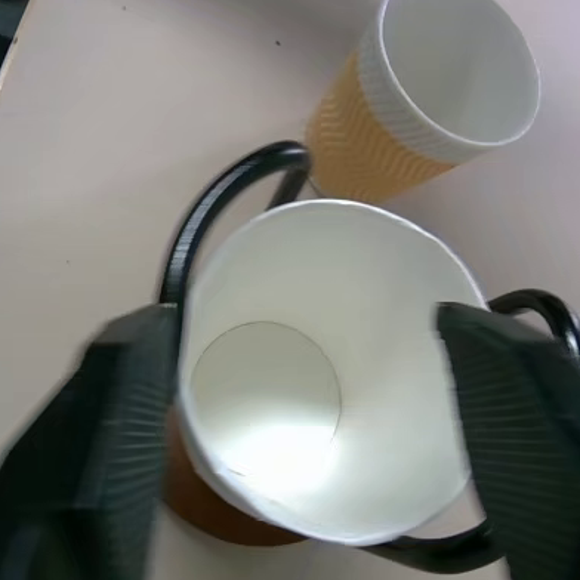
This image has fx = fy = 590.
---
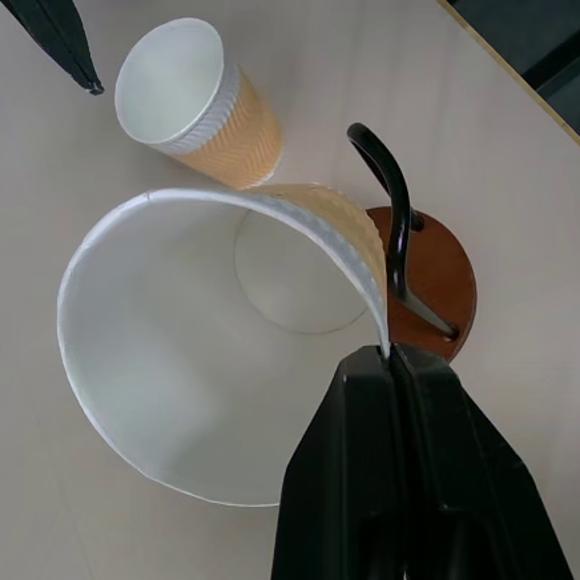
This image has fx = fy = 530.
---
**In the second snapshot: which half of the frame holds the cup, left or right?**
left

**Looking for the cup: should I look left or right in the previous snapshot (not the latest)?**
right

